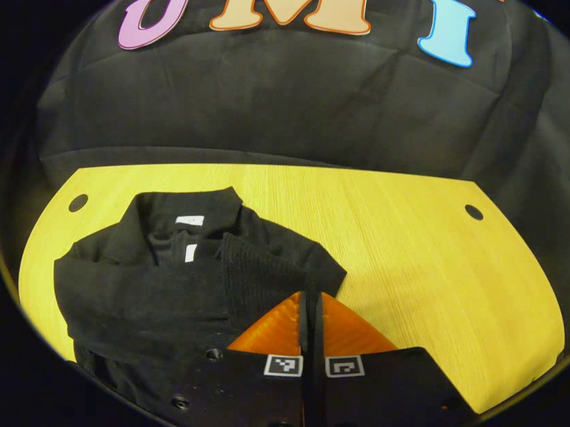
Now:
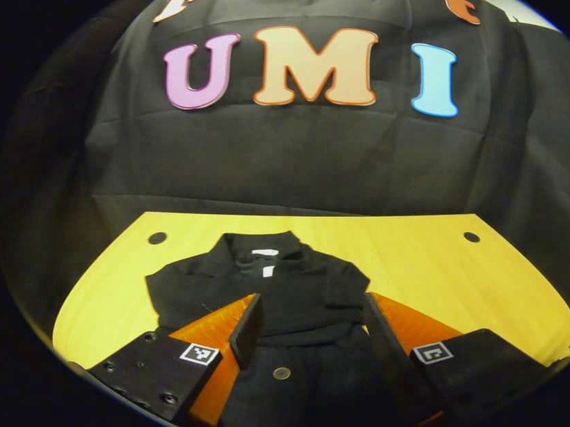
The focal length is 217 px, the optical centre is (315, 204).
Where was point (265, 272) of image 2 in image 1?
[187, 255]
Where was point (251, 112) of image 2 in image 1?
[206, 41]
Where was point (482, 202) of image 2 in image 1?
[483, 170]
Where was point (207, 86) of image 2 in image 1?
[160, 22]
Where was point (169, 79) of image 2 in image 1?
[124, 25]
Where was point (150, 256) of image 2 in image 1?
[67, 229]
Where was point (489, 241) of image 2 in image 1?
[493, 221]
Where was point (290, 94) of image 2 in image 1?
[256, 17]
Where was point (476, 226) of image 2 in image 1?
[478, 198]
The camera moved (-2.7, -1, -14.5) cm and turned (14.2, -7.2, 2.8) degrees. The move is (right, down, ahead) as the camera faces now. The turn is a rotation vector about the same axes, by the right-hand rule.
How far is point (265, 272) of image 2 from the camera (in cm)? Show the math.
In image 1: (187, 255)
Lens distortion: too large to triangulate
Estimated depth ≈ 33.0 cm
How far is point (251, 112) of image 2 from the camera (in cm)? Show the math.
In image 1: (206, 41)
Lens distortion: too large to triangulate
Estimated depth ≈ 56.7 cm
